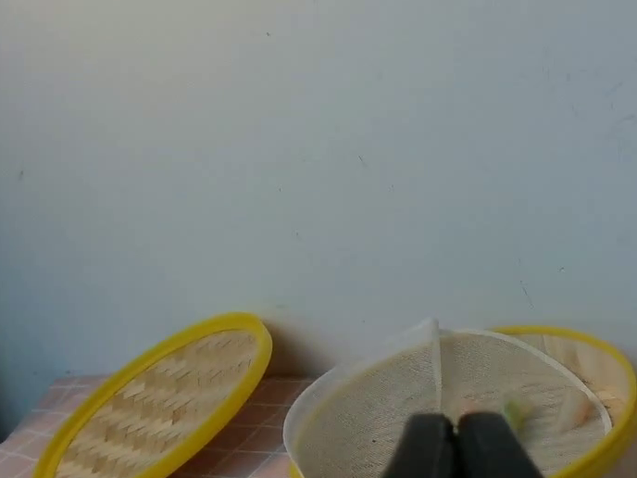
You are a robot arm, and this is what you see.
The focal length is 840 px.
Q: Which has more distance from the camera: pixel <324, 98> or pixel <34, 299>?
A: pixel <34, 299>
Q: Camera distance of pixel <487, 257> in cm? Digits only.
A: 70.4
Q: Measure pixel <34, 299> to pixel <316, 80>, straight line. Answer in cm. Digits only.
A: 51.2
Q: Tell me the distance between pixel <334, 205> and pixel <324, 98>. Answer in cm. Digits only.
A: 9.9
Q: Pixel <334, 205> is how far from the camera in cm? Digits only.
A: 76.0
Q: What's the straight distance from pixel <89, 219> over to pixel <198, 9> in cm? Digits only.
A: 29.3
Q: the camera and pixel <89, 219> more than 60 centimetres apart? Answer yes or no.
A: yes
Q: Estimate the camera's range to pixel <316, 80>. Answer in cm. Digits only.
A: 71.3
